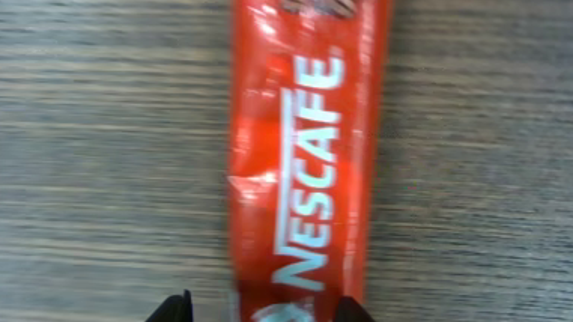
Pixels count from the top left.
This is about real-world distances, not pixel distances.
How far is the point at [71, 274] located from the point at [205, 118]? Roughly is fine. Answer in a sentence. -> Measured in 3D, the distance from the point at [71, 274] to the point at [205, 118] is 5 centimeters.
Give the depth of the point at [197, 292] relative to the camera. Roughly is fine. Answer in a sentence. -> Along the camera's viewing axis, the point at [197, 292] is 11 centimeters out.
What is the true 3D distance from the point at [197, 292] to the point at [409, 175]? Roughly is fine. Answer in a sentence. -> distance from the point at [197, 292] to the point at [409, 175] is roughly 6 centimeters
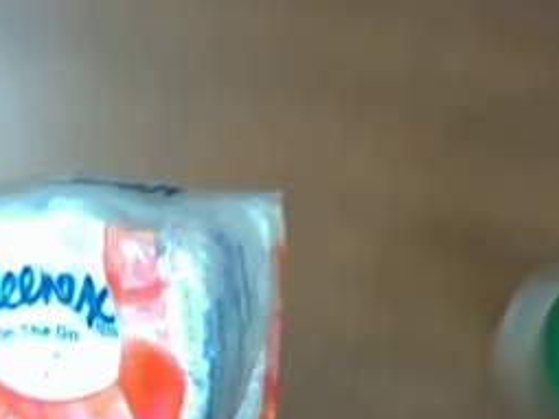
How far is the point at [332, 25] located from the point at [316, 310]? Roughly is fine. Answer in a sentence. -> Measured in 3D, the distance from the point at [332, 25] to the point at [316, 310] is 14 centimeters.
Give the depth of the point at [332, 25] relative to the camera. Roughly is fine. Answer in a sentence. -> Along the camera's viewing axis, the point at [332, 25] is 35 centimeters out.
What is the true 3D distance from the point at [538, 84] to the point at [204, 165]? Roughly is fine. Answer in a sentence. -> distance from the point at [538, 84] to the point at [204, 165] is roughly 16 centimeters
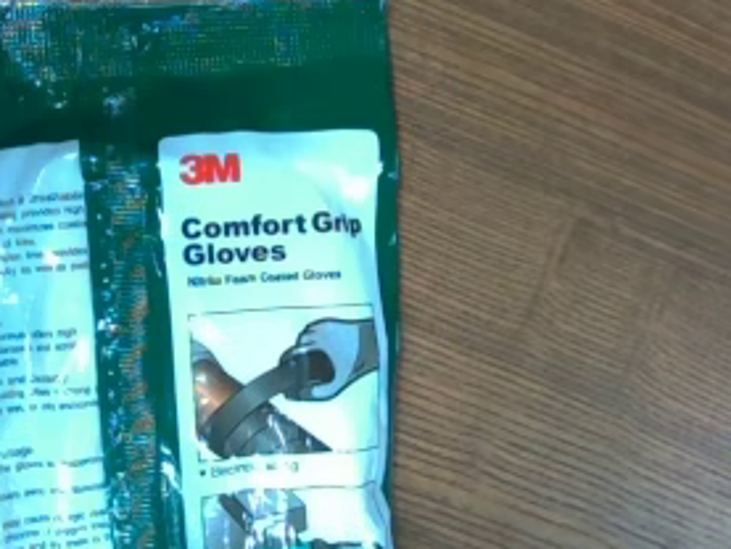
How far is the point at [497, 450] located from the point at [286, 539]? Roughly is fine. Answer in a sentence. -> Measured in 3D, the distance from the point at [497, 450] to the point at [286, 539] is 7 centimeters.
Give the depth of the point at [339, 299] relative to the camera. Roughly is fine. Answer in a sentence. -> Along the camera's viewing axis, the point at [339, 299] is 23 centimeters out.
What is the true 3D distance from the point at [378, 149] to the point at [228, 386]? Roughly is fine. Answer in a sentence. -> distance from the point at [378, 149] to the point at [228, 386] is roughly 8 centimeters
